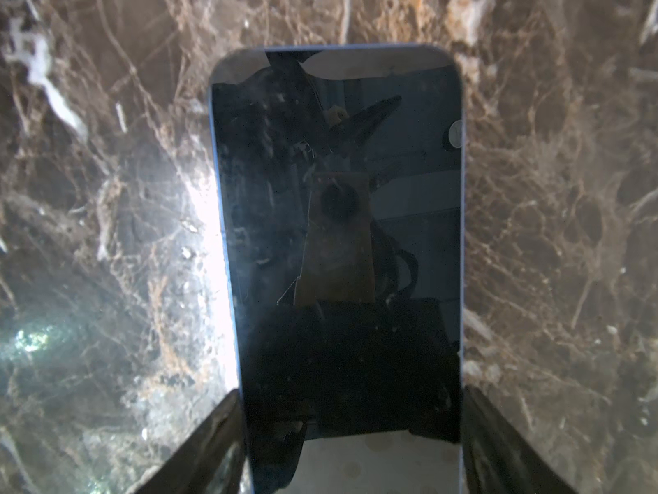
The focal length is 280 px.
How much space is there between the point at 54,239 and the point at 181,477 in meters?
0.08

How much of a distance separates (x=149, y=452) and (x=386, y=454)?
85 millimetres

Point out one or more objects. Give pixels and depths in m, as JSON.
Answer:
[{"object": "dark-screened phone", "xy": [336, 214], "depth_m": 0.086}]

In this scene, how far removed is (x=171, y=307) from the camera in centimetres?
9.7

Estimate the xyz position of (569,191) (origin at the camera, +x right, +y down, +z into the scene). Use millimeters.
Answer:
(79, -17, 83)

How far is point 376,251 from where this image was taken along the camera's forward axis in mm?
87

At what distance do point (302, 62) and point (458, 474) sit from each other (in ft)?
0.46

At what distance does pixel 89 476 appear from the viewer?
109mm

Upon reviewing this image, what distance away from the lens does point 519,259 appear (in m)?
0.09

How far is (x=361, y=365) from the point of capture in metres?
0.09

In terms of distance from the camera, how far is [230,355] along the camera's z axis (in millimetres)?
98

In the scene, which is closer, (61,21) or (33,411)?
(61,21)

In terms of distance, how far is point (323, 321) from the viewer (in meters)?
0.09

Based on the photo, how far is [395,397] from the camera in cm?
9.4

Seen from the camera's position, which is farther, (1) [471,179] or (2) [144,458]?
(2) [144,458]

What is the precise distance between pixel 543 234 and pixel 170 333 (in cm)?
12.9

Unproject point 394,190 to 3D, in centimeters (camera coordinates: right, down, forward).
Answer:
(2.1, -1.6, 8.5)
